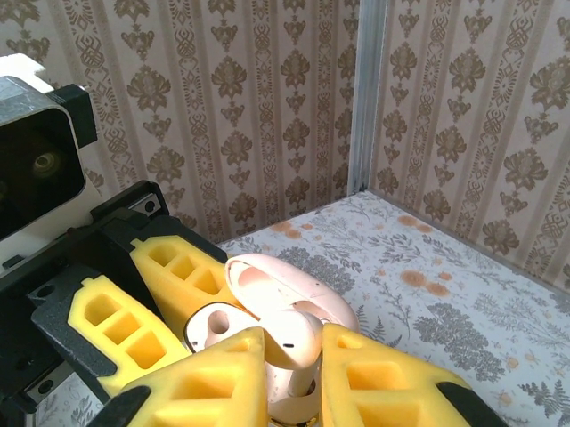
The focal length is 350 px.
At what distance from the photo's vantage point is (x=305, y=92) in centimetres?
72.8

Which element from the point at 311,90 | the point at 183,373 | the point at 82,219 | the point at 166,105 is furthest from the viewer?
the point at 311,90

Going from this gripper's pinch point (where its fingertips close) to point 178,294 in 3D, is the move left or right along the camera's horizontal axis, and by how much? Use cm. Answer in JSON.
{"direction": "left", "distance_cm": 4.3}

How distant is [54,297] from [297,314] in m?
0.092

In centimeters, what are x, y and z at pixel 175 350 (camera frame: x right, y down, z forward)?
(-3.7, 4.6, 11.5)

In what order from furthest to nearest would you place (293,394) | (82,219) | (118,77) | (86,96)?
1. (118,77)
2. (82,219)
3. (86,96)
4. (293,394)

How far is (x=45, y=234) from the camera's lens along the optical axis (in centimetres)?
14.4

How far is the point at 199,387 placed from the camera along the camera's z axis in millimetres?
72

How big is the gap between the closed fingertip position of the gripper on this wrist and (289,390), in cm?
1.3

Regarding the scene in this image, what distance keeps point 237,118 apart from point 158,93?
15.1 cm

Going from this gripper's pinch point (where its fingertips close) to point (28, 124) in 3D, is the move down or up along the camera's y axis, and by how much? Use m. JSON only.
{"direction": "up", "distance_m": 0.062}

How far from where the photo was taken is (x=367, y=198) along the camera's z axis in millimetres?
819

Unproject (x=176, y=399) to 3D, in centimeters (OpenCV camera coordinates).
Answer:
(-1.9, 3.3, 6.0)

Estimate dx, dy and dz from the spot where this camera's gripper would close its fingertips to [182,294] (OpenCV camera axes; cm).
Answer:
(-4.2, -0.5, 4.0)

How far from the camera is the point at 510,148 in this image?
1.900ft

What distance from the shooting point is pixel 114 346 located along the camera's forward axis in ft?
0.373

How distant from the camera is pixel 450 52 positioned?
0.619 metres

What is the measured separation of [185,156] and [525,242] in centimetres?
63.0

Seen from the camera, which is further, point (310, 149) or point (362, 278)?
point (310, 149)

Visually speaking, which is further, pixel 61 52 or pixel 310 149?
pixel 310 149

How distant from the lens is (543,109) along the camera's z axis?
52.3 centimetres

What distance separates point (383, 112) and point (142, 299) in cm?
75.0

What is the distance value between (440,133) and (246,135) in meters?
0.387

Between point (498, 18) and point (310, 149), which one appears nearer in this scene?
point (498, 18)

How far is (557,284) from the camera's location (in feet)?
1.898

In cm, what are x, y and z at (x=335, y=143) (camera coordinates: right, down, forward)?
(11.4, -16.7, 83.3)
